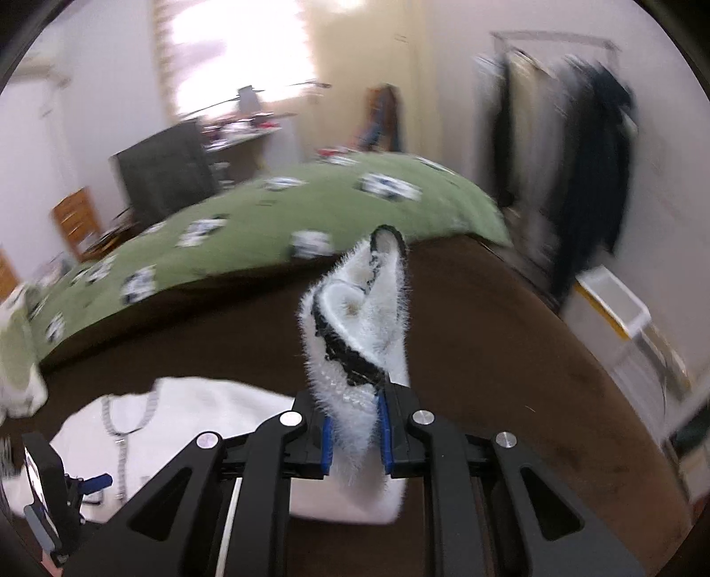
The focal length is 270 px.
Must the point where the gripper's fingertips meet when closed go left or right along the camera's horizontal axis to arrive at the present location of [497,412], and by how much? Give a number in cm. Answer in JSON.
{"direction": "right", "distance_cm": 18.5}

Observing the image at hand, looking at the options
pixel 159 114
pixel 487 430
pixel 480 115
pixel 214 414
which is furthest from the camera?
pixel 159 114

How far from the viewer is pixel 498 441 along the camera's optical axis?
0.216 ft

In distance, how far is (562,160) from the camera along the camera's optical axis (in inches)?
23.32

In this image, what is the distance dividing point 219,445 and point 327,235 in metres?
0.481

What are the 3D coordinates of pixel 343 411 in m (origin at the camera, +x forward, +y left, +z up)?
(0.091, 0.004, -0.042)

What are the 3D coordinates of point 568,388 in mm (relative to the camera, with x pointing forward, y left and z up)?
(284, -310, -137)

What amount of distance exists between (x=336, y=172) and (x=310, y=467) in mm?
654

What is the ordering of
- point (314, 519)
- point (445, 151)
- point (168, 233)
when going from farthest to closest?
1. point (445, 151)
2. point (168, 233)
3. point (314, 519)

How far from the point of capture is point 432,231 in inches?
22.75

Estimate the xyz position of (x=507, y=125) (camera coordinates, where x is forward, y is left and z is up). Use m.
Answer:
(0.760, -0.579, 0.633)

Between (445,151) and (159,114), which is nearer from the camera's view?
(159,114)

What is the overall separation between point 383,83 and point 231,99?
1099 mm

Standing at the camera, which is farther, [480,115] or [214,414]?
[480,115]

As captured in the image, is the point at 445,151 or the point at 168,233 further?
the point at 445,151

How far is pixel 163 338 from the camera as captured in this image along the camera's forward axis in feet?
1.511

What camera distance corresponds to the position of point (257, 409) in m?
0.328

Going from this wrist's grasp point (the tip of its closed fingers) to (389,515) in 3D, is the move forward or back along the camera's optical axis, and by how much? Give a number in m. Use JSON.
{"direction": "forward", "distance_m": 0.089}

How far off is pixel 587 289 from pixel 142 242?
4.732ft

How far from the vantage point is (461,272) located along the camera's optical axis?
0.500 meters

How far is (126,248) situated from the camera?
0.498 m

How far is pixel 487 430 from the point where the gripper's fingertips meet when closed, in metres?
0.260

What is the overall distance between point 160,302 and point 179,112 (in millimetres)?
1691

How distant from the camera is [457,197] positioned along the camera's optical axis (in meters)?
0.586

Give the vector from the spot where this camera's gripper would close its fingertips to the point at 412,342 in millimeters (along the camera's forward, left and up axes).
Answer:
(272, -88, -37)

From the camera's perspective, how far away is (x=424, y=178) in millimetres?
594

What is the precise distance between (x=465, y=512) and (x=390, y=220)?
0.550 m
